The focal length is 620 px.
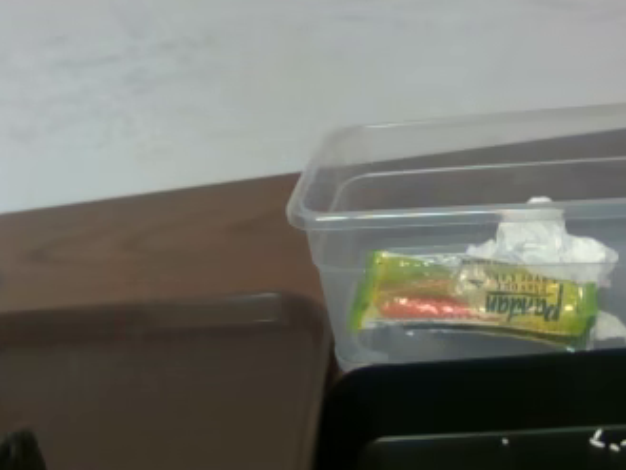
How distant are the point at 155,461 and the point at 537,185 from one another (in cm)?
27.8

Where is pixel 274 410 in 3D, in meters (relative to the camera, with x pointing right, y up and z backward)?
(-0.021, -0.098, -0.344)

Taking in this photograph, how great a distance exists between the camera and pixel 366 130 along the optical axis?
0.39 meters

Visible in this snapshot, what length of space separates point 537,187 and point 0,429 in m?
0.36

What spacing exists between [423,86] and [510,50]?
8.5cm

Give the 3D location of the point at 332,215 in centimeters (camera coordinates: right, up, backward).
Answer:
(1.0, 0.9, -29.8)

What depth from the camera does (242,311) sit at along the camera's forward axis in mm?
427

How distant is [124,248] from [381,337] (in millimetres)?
295

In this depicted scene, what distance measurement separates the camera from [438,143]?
390 millimetres

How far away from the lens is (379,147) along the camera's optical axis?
39.6cm

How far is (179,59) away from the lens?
0.59 metres

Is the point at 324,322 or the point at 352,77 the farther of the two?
the point at 352,77

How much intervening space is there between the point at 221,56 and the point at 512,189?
320 millimetres

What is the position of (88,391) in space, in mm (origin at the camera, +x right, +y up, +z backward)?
(-141, -98, -390)

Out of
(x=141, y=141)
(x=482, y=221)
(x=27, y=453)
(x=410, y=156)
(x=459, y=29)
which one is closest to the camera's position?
(x=27, y=453)

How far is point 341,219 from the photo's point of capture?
0.30 m

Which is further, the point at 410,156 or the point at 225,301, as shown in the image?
the point at 225,301

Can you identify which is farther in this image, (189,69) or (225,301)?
(189,69)

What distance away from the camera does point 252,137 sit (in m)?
0.62

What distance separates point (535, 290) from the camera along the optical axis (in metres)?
0.33

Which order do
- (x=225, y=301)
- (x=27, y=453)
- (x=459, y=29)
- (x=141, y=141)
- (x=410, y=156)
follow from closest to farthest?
(x=27, y=453)
(x=410, y=156)
(x=225, y=301)
(x=459, y=29)
(x=141, y=141)

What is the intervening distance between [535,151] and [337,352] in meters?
0.17

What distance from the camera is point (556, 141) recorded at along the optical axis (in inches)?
14.88
